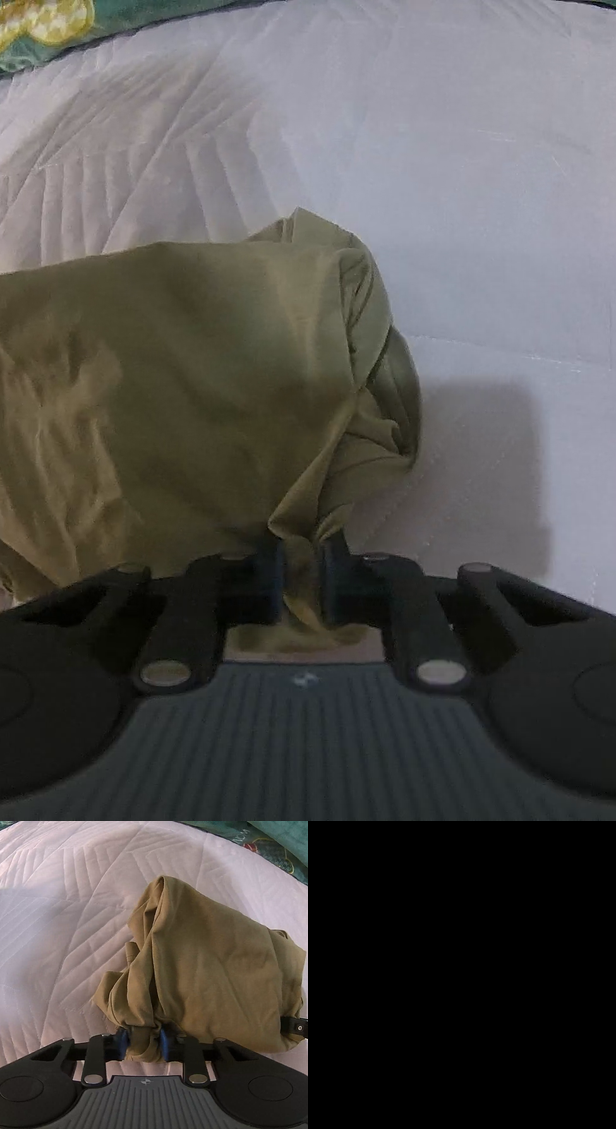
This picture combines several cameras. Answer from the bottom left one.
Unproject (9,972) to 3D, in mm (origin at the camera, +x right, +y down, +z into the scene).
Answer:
(-173, -6, 162)

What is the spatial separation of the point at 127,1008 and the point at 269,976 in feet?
0.44

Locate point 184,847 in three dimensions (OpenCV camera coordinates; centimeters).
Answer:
(6.1, -25.0, 27.7)

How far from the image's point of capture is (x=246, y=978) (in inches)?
5.77

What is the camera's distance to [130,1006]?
13.0 cm

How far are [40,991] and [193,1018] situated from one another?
157mm

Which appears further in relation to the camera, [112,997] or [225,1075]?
[112,997]

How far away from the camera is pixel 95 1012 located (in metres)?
0.17

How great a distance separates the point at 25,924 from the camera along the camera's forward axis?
183mm

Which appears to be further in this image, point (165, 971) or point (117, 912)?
point (117, 912)

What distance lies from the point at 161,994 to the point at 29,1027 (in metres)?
0.14

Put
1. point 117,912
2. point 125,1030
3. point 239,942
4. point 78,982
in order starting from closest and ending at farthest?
point 125,1030, point 239,942, point 78,982, point 117,912

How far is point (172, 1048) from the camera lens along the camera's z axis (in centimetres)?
9.2

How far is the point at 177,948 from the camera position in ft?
0.42

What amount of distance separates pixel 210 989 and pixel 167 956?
0.146 ft

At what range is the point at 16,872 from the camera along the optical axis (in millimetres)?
206

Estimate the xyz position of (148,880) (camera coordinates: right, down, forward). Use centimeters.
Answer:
(-0.6, -13.7, 23.1)

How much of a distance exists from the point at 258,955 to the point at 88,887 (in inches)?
8.80

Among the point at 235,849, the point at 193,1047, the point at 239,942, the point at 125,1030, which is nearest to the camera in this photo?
the point at 193,1047

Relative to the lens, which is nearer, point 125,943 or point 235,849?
point 125,943

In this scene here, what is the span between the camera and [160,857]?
0.25m

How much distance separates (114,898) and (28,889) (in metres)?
0.14

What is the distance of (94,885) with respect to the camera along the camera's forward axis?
8.48 inches
